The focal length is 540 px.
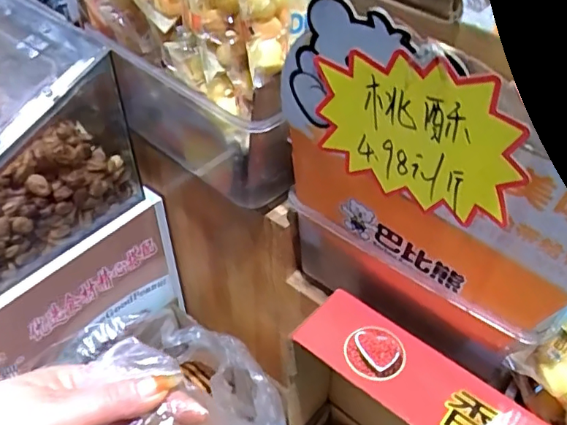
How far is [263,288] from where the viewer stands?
2.436ft

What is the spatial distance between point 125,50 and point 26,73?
0.533ft

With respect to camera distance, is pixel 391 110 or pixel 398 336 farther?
pixel 398 336

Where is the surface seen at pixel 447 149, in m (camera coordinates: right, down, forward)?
(0.116, -0.045, 0.378)

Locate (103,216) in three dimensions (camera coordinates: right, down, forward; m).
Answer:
(-0.249, 0.006, 0.740)

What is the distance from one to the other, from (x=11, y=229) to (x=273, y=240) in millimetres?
309

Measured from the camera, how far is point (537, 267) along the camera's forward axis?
408 mm

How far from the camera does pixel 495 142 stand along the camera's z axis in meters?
0.344

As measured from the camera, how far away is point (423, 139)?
38.6cm

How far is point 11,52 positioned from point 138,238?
11.41 inches

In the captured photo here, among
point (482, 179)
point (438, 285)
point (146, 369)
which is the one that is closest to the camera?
point (146, 369)

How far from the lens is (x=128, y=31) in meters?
0.588

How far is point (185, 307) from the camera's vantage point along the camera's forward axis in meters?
0.921

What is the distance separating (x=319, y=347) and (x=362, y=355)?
0.044m

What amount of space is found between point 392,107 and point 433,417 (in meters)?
0.289

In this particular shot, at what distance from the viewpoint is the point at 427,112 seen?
1.214ft

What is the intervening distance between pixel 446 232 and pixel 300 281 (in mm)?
269

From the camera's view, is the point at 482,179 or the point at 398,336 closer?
the point at 482,179

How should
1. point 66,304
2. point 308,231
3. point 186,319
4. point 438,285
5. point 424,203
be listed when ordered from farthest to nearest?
point 186,319
point 66,304
point 308,231
point 438,285
point 424,203

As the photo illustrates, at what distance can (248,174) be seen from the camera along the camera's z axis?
0.572 metres

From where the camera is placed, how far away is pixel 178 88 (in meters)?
0.556

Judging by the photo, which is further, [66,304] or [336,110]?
[66,304]

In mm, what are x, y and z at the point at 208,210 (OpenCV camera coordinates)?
(-101, -2, 725)
